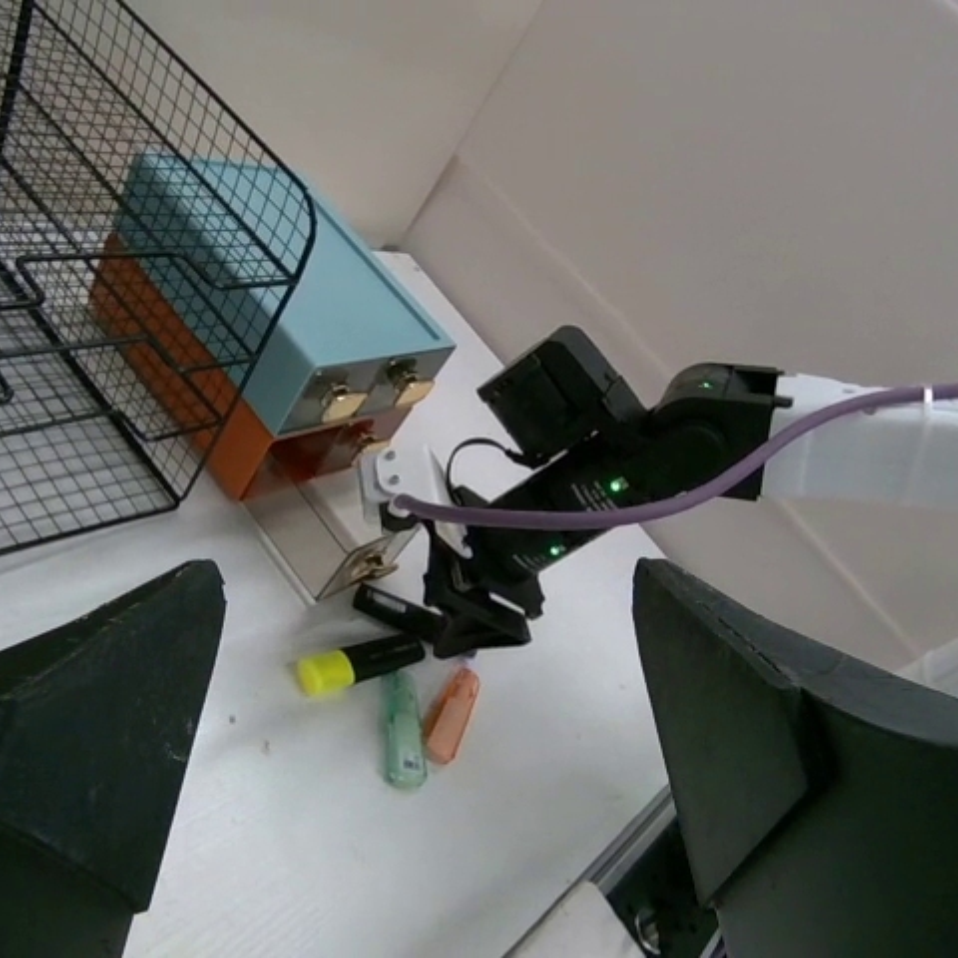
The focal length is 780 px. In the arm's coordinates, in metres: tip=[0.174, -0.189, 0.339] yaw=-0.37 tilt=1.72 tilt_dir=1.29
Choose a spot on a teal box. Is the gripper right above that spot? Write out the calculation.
Teal box: at (356, 348)
Going straight down, the gripper lands: below the picture
Error right in the picture ≈ 0.037 m
Error up in the picture ≈ 0.384 m
Picture right, in the arm's axes = (cos(yaw), sin(yaw)) = (cos(-0.37), sin(-0.37)) = (0.932, -0.362)
Picture up, in the arm's axes = (-sin(yaw), cos(yaw)) = (0.362, 0.932)
Move = error right × picture right + error up × picture up = 0.037 × (0.932, -0.362) + 0.384 × (0.362, 0.932) = (0.173, 0.344) m
Target = tip + move = (0.174, -0.189) + (0.173, 0.344) = (0.347, 0.155) m
Length of the move = √(0.173² + 0.344²) = 0.385 m
Lined up (within 0.02 m)? 0.385 ≥ 0.02, so no
